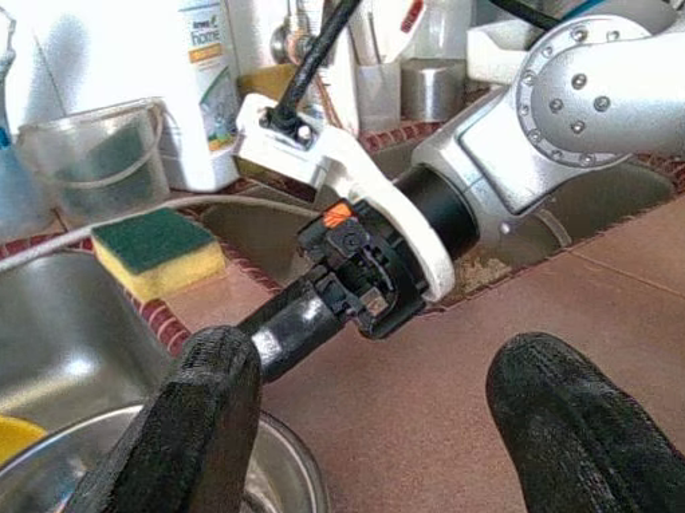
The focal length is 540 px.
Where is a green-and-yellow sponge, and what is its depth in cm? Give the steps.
Pixel: (158, 253)
Edge pixels: (106, 269), (214, 237)
Apparent size = √((214 − 106)² + (269 − 237)²) = 113 px
Actual size ≈ 8.7 cm
Distance = focal length × actual size ÷ apparent size = 540 × 8.7 ÷ 113 = 41.6 cm
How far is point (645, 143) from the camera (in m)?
0.20
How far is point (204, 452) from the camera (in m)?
0.07
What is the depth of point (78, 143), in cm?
44.8
